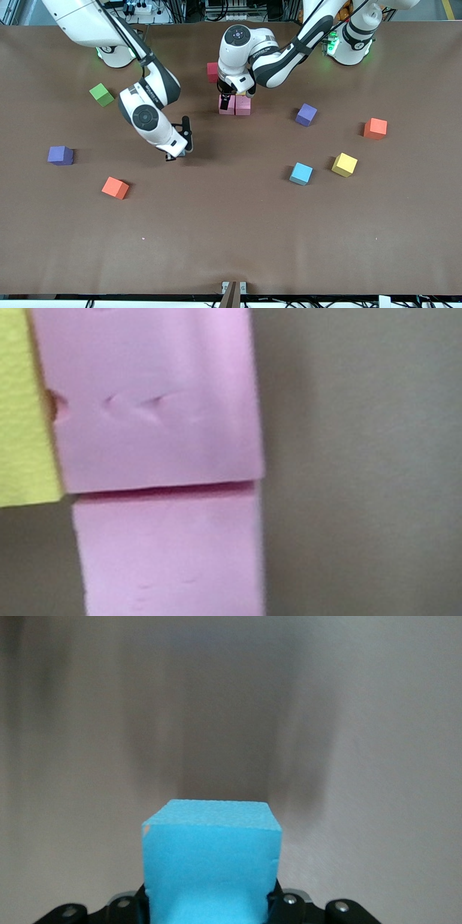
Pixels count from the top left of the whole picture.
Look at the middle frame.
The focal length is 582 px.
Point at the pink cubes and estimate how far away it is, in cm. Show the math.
Pixel: (174, 580)
Edge pixels: (85, 589), (263, 575)
Apparent size = √((263 − 85)² + (589 − 575)²) = 179 px
Real size ≈ 5.8 cm
Depth = focal length × real size / apparent size = 582 × 5.8 / 179 = 18.9 cm
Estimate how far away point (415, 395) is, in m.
0.226
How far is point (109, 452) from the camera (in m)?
0.175
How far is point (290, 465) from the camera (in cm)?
23.5
